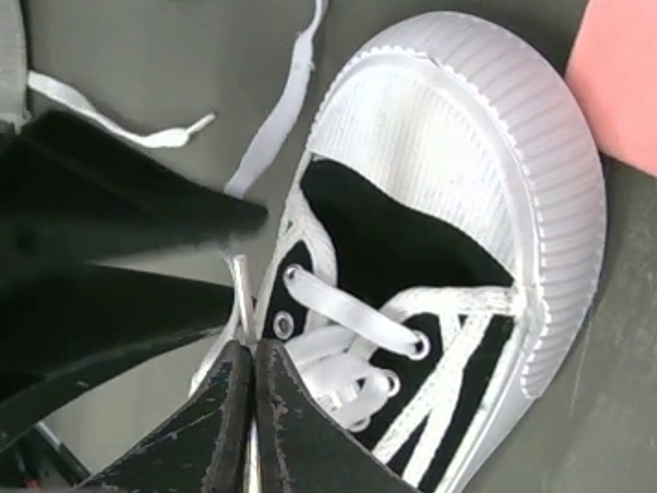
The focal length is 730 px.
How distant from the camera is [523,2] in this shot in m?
0.212

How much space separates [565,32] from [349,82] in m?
0.061

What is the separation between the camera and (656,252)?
0.680 feet

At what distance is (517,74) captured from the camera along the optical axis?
19.0 centimetres

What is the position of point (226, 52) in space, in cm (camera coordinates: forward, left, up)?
(29.3, 4.2, 7.9)

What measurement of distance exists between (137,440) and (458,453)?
27.2cm

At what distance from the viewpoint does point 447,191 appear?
200mm

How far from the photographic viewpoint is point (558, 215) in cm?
19.2

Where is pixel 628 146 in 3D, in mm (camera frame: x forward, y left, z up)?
(193, -77, 26)

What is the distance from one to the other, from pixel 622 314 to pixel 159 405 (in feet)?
0.898

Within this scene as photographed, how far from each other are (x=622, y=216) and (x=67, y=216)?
155 millimetres

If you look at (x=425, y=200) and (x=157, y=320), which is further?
(x=157, y=320)

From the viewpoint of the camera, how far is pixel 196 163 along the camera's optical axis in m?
0.324

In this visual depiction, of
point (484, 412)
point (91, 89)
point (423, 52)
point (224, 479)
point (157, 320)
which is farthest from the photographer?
point (91, 89)

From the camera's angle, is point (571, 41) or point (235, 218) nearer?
point (571, 41)

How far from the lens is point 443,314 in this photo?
0.671 ft

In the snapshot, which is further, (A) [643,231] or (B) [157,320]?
(B) [157,320]

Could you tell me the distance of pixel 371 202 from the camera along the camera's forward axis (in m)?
0.216

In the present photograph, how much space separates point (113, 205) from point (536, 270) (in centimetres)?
12.0

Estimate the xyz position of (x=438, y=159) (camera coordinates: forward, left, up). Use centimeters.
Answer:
(19.9, -2.9, 2.3)

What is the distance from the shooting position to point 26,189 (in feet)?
0.657

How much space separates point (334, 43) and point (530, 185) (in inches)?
4.00

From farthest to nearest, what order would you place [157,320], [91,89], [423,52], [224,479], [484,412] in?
[91,89], [157,320], [484,412], [423,52], [224,479]
